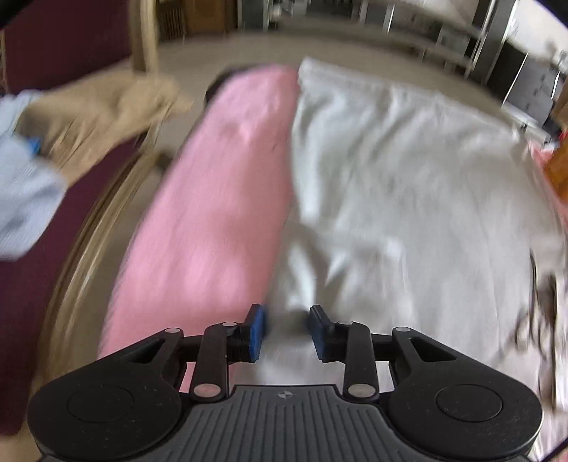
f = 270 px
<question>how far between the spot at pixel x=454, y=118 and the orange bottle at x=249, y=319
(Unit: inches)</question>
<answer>I can't spot any orange bottle.</answer>
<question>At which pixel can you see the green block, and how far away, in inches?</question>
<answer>There isn't a green block in this view.</answer>
